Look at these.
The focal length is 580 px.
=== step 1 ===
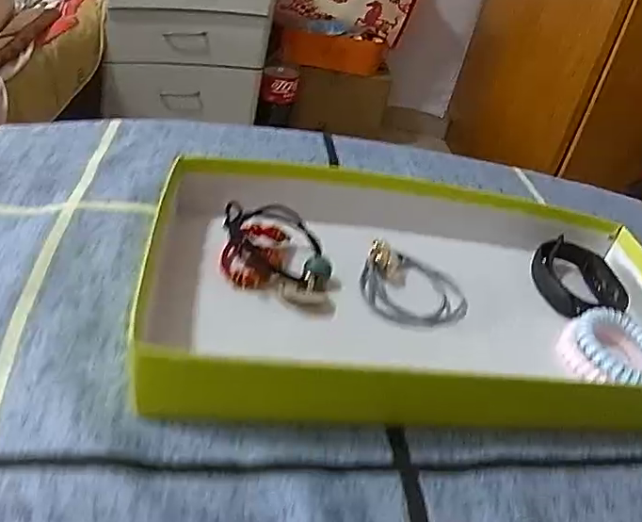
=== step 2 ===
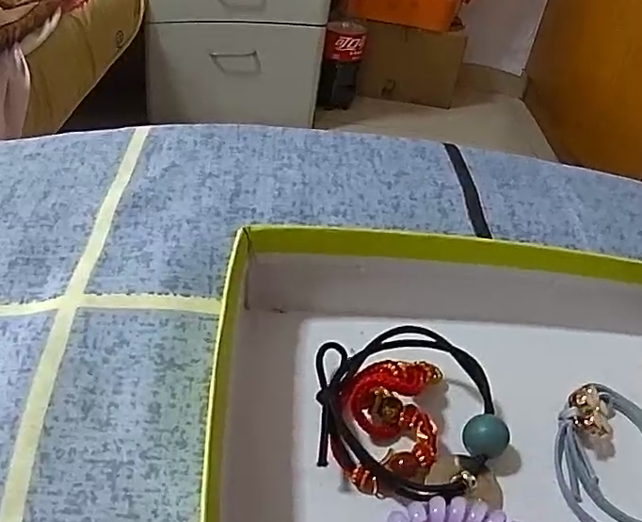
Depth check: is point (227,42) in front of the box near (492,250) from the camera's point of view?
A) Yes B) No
B
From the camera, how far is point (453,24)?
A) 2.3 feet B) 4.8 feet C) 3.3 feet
B
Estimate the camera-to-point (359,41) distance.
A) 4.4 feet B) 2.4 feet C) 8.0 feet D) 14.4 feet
A
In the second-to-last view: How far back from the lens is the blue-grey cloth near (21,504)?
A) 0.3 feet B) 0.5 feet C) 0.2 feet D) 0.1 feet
B
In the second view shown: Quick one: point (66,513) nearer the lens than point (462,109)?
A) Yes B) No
A
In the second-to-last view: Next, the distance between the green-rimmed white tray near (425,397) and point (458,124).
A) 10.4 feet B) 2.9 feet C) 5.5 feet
C
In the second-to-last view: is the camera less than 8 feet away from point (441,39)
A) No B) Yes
B
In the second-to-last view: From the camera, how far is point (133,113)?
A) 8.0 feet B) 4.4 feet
B
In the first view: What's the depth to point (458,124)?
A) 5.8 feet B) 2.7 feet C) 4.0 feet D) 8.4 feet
A
